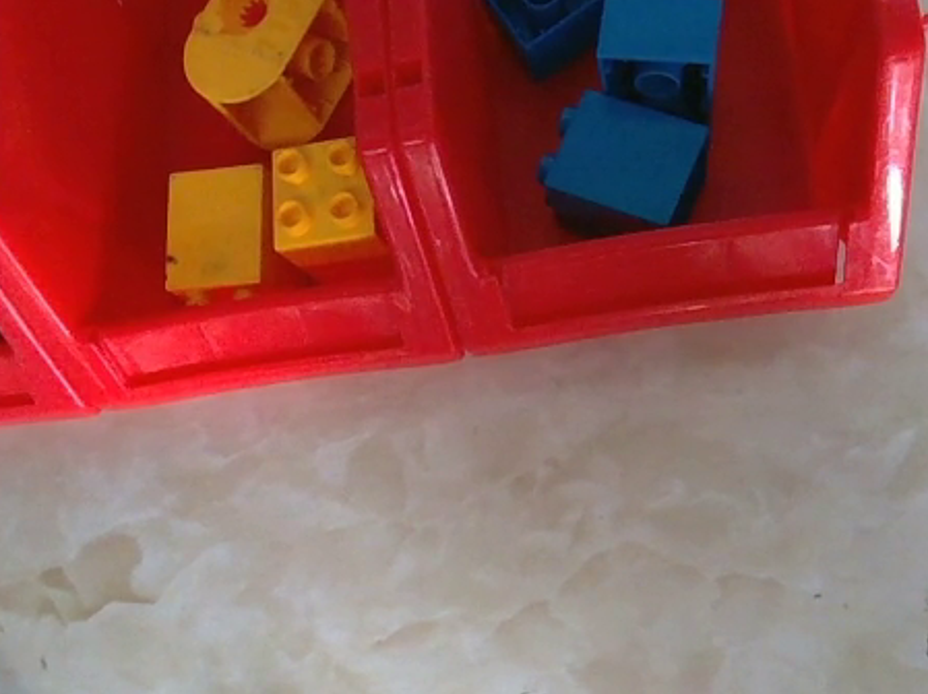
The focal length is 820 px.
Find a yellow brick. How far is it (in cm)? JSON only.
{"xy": [325, 222], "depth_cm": 23.4}
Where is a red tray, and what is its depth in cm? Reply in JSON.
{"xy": [67, 112], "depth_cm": 24.2}
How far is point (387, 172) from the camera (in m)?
0.196
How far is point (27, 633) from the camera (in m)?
0.281
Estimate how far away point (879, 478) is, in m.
0.239
